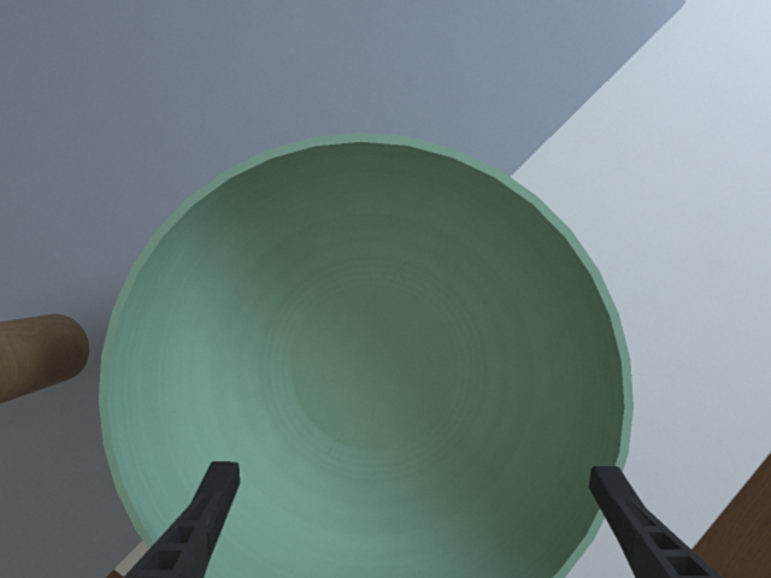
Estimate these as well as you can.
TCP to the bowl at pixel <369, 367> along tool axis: 9 centimeters
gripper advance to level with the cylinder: 7 centimeters
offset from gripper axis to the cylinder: left by 15 centimeters and up by 1 centimeter
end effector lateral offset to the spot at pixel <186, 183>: left by 10 centimeters
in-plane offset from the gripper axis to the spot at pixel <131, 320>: left by 10 centimeters and up by 3 centimeters
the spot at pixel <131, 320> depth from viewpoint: 21 centimeters
